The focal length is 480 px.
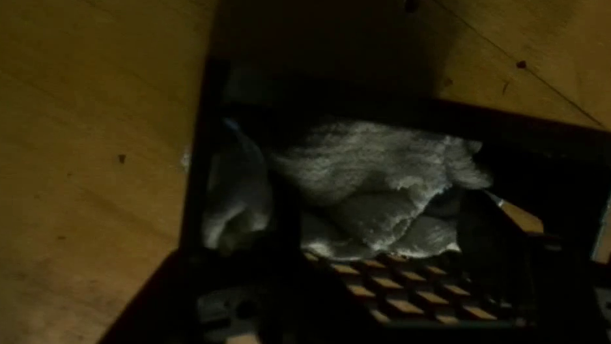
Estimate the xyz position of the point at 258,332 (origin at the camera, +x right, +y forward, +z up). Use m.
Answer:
(-0.012, 0.123, -0.041)

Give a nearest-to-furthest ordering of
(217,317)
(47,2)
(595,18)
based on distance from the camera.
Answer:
(217,317), (47,2), (595,18)

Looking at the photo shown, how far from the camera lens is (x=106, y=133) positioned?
0.247 meters

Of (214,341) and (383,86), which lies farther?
(383,86)

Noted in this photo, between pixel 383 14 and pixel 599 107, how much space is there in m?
0.153

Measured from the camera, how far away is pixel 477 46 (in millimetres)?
273

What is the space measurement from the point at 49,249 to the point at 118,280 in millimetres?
40

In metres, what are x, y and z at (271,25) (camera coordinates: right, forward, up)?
(-0.018, 0.248, 0.078)

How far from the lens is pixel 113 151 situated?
0.821ft

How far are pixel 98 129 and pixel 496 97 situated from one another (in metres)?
0.225

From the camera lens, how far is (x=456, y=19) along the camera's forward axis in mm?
267

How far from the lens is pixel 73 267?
0.863ft

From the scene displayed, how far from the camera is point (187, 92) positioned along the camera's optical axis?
9.81 inches

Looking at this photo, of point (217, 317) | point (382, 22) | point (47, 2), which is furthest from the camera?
point (382, 22)

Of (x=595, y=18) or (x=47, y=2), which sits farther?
(x=595, y=18)

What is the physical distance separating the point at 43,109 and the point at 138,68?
5.2cm

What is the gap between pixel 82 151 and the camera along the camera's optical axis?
0.247m

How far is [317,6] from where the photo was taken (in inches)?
9.86

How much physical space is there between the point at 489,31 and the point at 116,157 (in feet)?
0.719

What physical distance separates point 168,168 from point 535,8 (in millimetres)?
227

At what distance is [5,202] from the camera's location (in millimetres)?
247

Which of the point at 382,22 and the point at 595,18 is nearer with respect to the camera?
the point at 382,22

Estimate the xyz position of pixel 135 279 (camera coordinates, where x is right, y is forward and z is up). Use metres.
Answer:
(-0.097, 0.272, -0.061)
